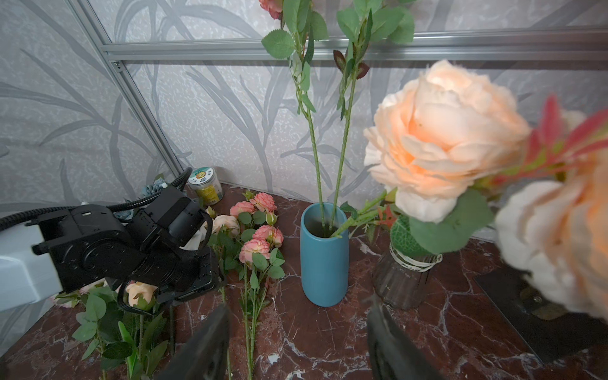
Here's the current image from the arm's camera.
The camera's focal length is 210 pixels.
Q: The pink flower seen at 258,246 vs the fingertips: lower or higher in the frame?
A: Higher.
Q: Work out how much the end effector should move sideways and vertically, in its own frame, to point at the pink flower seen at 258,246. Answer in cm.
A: 9.1 centimetres left; 23.5 centimetres down.
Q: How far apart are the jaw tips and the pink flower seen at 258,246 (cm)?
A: 41.0 centimetres.
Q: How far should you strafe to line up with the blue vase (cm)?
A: 3.9 centimetres right.
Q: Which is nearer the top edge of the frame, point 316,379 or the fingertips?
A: The fingertips.
